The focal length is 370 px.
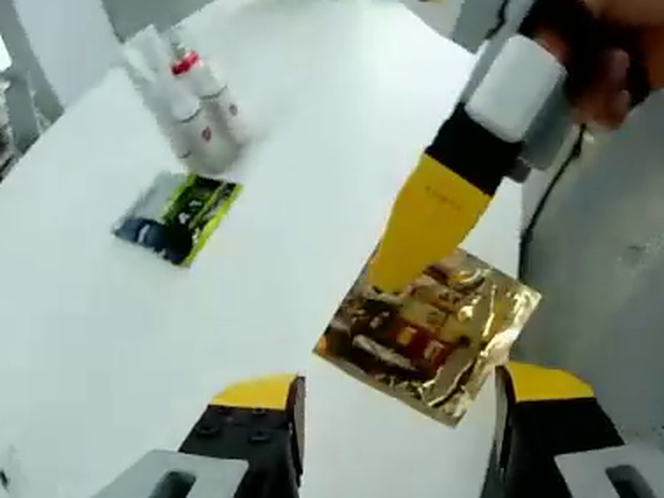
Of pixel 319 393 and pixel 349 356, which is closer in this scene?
pixel 349 356

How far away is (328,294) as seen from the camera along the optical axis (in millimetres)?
292

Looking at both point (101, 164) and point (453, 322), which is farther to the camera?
point (101, 164)

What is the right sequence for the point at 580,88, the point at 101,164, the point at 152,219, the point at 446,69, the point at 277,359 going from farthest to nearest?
1. the point at 101,164
2. the point at 446,69
3. the point at 152,219
4. the point at 277,359
5. the point at 580,88

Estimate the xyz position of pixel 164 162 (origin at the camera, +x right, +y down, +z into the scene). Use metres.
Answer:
(-0.239, -0.111, 0.479)

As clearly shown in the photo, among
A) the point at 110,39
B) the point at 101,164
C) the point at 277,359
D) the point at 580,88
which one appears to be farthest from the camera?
the point at 110,39

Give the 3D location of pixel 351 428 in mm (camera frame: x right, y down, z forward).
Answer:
(8, 118, 225)

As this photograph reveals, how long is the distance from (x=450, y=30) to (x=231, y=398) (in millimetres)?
159

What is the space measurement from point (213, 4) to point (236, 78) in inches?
36.36

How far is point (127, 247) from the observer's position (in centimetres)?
39.0

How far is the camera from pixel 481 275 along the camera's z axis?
0.425ft

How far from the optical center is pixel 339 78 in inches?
19.89

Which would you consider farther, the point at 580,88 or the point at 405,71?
the point at 405,71

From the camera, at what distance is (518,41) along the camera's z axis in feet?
0.295

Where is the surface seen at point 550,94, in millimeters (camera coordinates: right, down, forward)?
(67, -47, 94)

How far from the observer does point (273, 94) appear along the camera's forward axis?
523 mm

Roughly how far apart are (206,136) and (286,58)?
12.04 inches

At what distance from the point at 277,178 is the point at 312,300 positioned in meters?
0.158

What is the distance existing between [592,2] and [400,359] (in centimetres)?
15.2

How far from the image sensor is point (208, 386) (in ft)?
0.875

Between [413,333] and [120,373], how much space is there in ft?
0.948

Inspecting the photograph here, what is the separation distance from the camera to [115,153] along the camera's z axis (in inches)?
21.56

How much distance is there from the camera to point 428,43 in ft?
1.720
